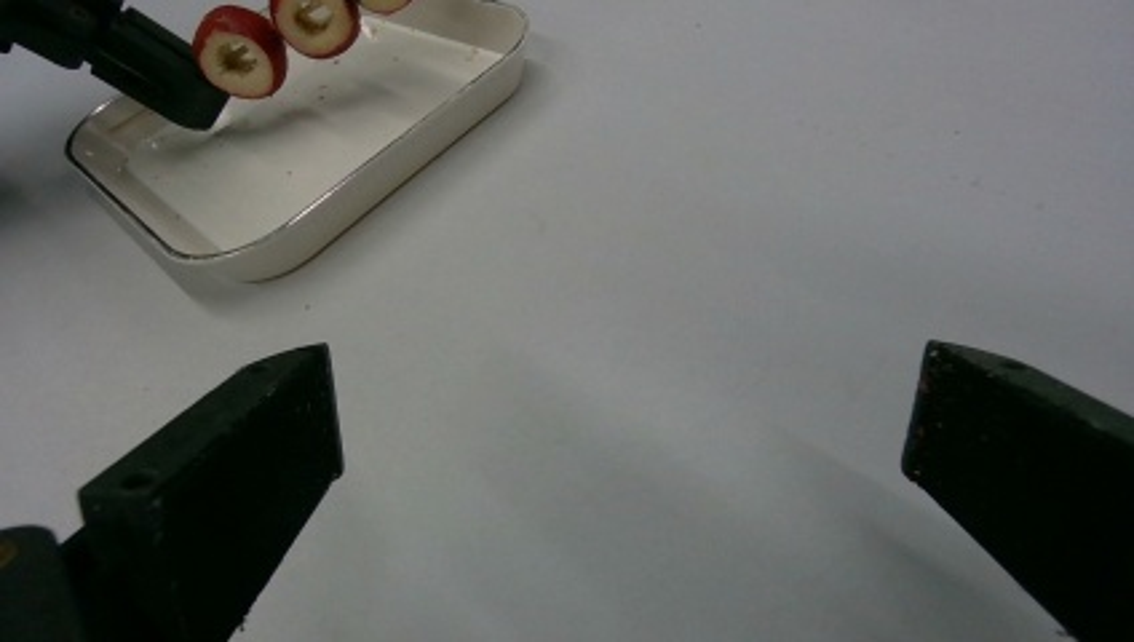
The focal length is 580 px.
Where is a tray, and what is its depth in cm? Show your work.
Position in the image: (234, 196)
Opposite edges: (115, 213), (517, 82)
Apparent size = √((517 − 115)² + (213 − 82)²) = 423 px
Real size ≈ 14.1 cm
Distance from the camera = focal length × real size ÷ apparent size = 580 × 14.1 ÷ 423 = 19.3 cm
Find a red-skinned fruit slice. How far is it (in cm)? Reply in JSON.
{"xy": [239, 44], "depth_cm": 20.6}
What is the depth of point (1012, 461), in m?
0.070
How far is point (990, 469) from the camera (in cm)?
7.3
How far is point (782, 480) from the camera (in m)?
0.116
